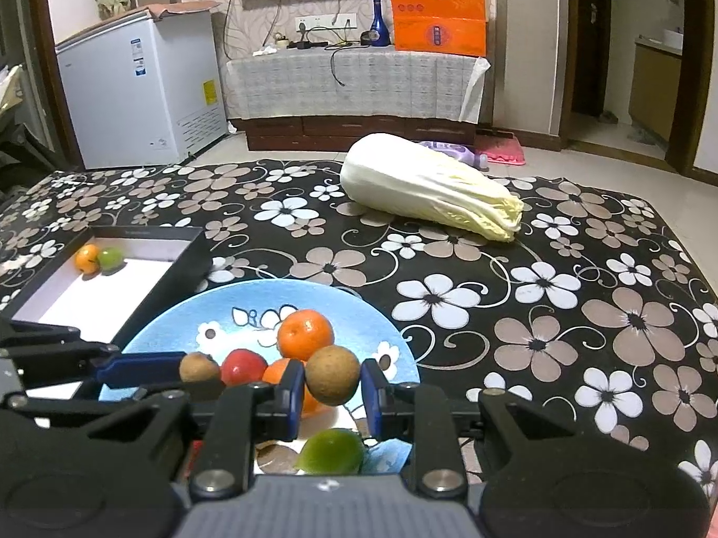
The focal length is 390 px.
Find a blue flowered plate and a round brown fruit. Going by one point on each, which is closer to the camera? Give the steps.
Blue flowered plate: at (220, 321), depth ≈ 29.7 cm
Round brown fruit: at (333, 366), depth ≈ 13.6 cm
Comparison: 13.6 < 29.7
Answer: round brown fruit
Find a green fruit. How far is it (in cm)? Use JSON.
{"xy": [333, 451], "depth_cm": 18.9}
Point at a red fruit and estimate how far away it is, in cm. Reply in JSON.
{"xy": [243, 366], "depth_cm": 23.6}
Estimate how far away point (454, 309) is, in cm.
31.2
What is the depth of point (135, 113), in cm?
175.6
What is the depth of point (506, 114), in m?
1.843
